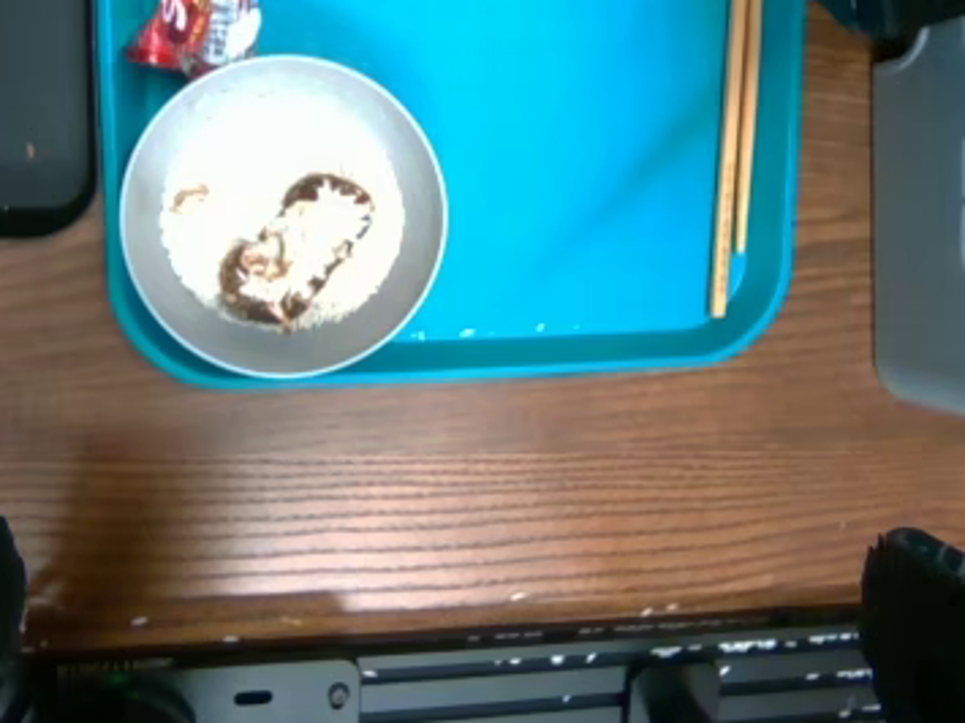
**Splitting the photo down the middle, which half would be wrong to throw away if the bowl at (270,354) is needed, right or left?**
left

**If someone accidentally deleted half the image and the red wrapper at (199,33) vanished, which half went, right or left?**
left

